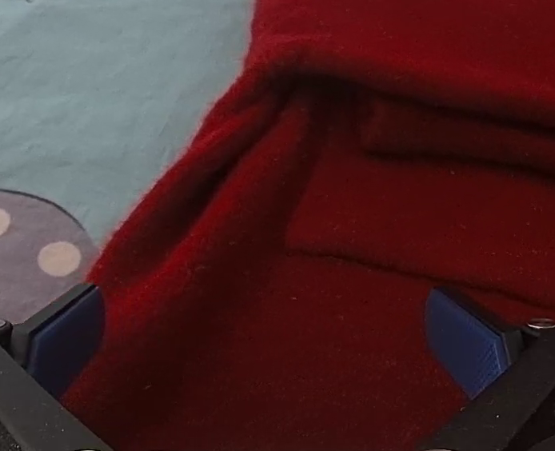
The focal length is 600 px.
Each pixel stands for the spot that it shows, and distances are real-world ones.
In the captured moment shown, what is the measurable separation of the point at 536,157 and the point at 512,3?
0.088m

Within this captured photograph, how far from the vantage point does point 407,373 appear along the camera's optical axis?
175mm

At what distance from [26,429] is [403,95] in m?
0.178

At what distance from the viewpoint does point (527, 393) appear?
0.081 m

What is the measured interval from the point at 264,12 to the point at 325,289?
123mm

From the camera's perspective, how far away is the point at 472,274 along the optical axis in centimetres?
19.5

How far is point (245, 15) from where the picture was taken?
11.27 inches

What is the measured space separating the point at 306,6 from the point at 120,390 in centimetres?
16.3

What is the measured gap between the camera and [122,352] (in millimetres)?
165

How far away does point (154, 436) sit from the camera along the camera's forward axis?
0.521 feet

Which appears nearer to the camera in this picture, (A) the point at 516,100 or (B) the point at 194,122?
(A) the point at 516,100

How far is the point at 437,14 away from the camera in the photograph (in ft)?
0.784

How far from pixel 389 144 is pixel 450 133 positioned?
0.077 ft

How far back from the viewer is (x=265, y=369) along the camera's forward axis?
6.88 inches

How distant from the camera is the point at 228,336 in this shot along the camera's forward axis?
180mm

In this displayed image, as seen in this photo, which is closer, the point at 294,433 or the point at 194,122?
the point at 294,433

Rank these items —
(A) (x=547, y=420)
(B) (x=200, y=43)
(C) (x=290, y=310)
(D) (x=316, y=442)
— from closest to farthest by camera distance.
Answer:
(A) (x=547, y=420)
(D) (x=316, y=442)
(C) (x=290, y=310)
(B) (x=200, y=43)

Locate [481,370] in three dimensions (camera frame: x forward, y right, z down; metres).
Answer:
(0.111, 0.039, 0.028)

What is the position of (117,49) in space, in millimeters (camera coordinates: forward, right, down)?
(268, -75, -81)

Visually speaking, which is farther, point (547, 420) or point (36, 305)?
point (36, 305)

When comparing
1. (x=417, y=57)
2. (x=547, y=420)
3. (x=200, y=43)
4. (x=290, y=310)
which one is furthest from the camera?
(x=200, y=43)

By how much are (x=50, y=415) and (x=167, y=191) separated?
127 mm

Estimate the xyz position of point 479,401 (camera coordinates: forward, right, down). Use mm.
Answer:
(80, 28, 25)
